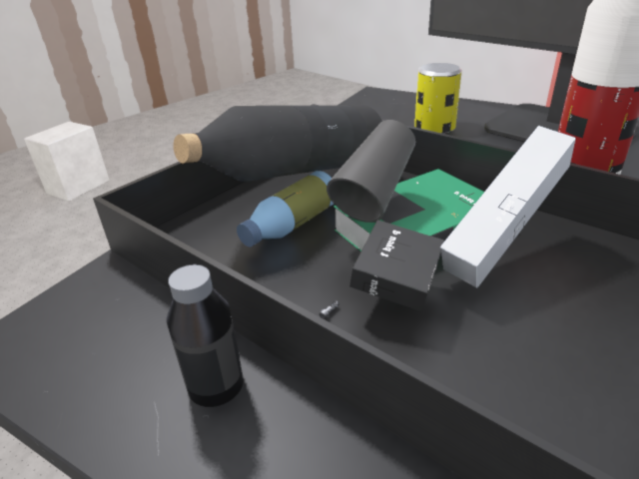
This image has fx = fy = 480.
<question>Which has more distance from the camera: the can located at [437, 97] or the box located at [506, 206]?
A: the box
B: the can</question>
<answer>B</answer>
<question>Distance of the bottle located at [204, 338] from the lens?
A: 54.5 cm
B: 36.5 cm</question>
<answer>B</answer>
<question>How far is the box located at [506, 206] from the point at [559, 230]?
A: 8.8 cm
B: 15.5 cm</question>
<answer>B</answer>
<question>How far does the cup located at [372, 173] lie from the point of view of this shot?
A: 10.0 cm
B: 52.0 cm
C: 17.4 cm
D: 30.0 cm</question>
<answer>B</answer>
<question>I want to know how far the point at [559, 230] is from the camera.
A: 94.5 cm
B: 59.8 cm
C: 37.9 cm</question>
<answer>B</answer>
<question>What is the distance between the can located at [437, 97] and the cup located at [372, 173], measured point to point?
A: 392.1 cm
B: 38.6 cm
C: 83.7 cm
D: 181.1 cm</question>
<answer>B</answer>
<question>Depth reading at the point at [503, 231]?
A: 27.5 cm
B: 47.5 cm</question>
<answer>B</answer>
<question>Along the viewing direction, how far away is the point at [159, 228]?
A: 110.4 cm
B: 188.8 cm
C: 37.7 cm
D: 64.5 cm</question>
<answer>D</answer>
